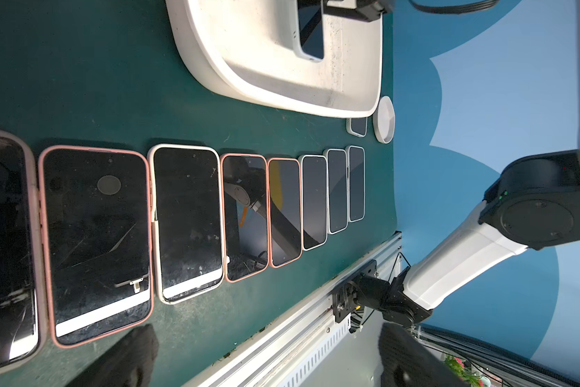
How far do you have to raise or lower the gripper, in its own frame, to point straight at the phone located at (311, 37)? 118 millimeters up
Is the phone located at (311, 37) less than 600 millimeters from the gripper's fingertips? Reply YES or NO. YES
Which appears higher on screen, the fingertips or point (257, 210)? point (257, 210)
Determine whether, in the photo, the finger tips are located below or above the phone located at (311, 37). below
